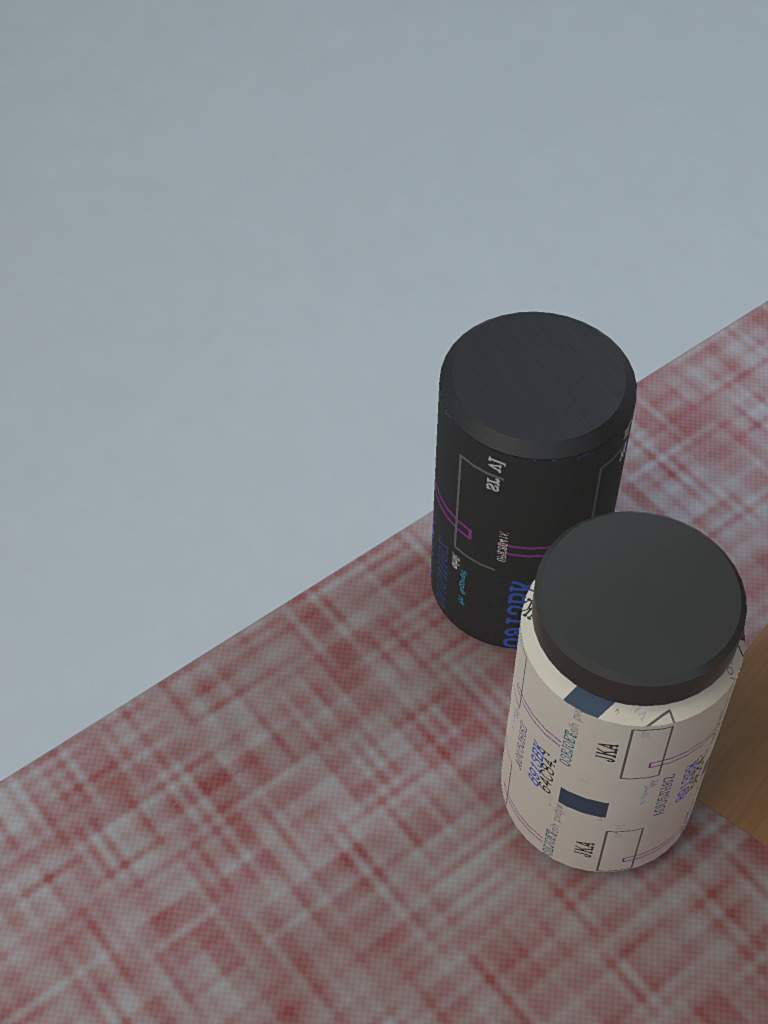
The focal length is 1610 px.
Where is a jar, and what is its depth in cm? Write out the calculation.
Location: (620, 688)
Edges: (516, 657), (720, 725)
Size in the image = sqrt((720 - 516)^2 + (725 - 657)^2) = 215 px
Physical size ≈ 6.6 cm
Depth = focal length * physical size / size in the image = 1610 * 6.6 / 215 = 49.4 cm
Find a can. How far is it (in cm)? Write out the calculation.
Location: (521, 458)
Edges: (436, 462), (616, 497)
Size in the image = sqrt((616 - 436)^2 + (497 - 462)^2) = 183 px
Physical size ≈ 6.4 cm
Depth = focal length * physical size / size in the image = 1610 * 6.4 / 183 = 56.3 cm
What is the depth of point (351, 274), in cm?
207.0
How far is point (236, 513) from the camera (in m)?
1.84
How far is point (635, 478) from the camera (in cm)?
66.5
